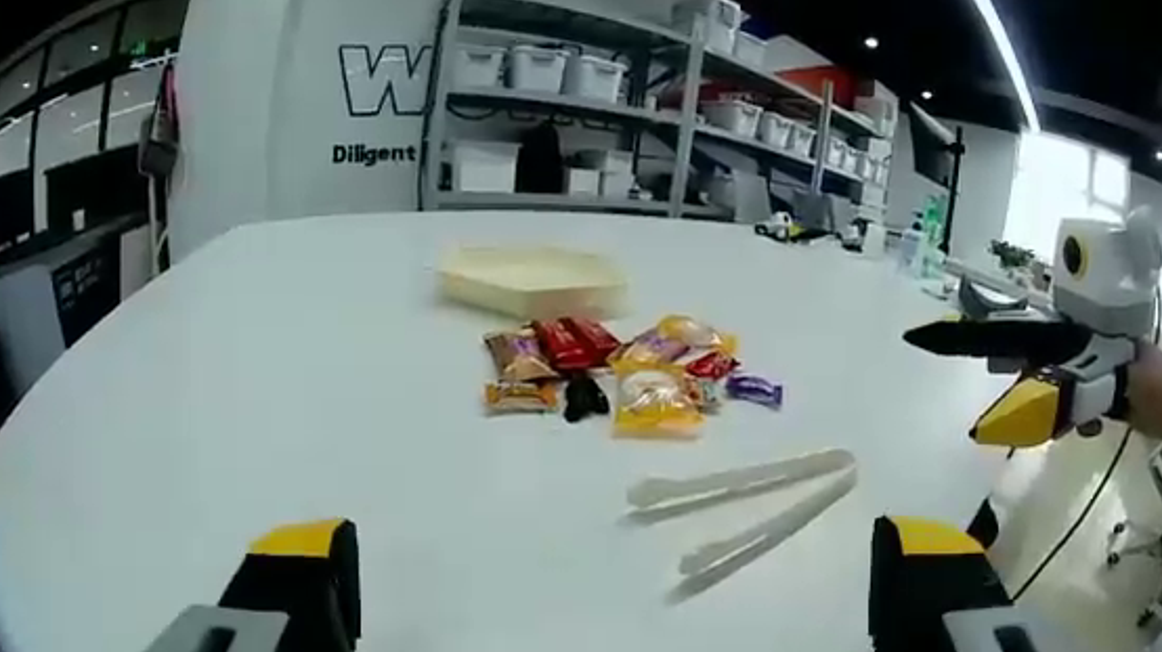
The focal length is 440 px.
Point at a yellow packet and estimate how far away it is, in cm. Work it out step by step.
Location: (655, 399)
Edge pixels: (617, 399), (695, 399)
Size in the image = 695 - 617 = 78 px
Physical size ≈ 4.9 cm
Distance from the camera = focal length × physical size / size in the image = 440 × 4.9 / 78 = 27.6 cm
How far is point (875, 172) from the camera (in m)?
3.721
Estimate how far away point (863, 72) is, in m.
3.652
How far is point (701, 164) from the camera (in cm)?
307.2
